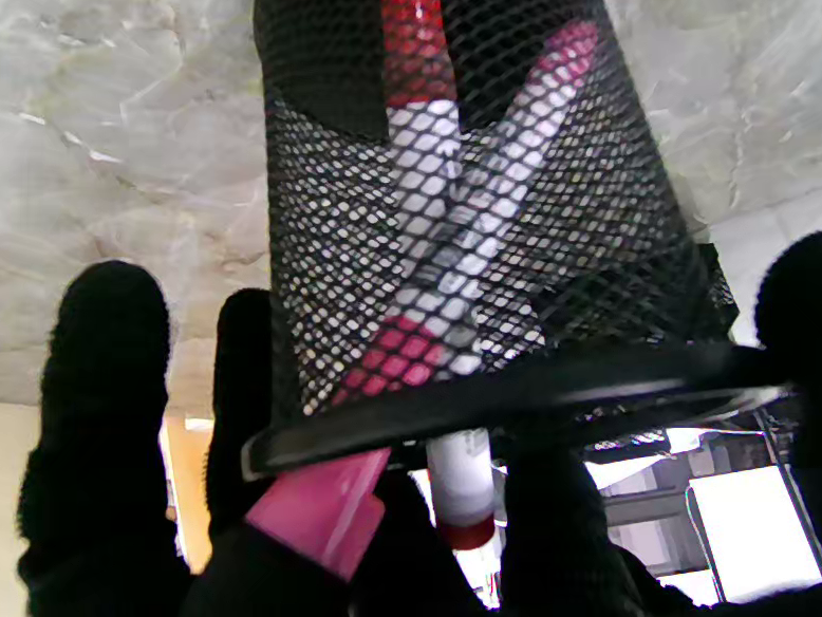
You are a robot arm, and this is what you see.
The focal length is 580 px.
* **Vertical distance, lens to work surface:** 11 cm
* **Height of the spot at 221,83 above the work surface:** 0 cm
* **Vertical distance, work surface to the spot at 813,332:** 10 cm
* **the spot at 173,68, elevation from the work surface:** 0 cm
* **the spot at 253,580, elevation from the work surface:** 11 cm
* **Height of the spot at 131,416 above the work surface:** 9 cm
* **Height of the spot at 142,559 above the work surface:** 11 cm
